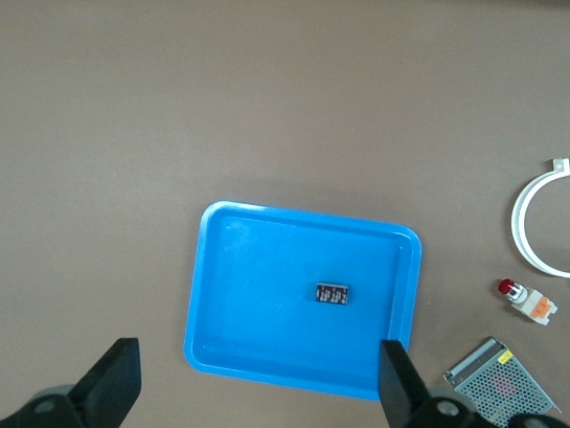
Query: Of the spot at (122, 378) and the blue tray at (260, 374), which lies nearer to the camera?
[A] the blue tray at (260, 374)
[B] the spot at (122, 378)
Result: B
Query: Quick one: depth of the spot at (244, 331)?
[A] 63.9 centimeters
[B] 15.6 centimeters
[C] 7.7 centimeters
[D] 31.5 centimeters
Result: A
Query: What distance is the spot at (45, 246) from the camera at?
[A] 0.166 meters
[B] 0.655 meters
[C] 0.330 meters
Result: B
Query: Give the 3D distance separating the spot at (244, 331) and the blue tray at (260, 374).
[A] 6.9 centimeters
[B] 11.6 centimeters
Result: A
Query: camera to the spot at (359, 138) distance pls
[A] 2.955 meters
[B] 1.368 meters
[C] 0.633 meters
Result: C
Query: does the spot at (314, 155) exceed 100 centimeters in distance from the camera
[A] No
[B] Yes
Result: A
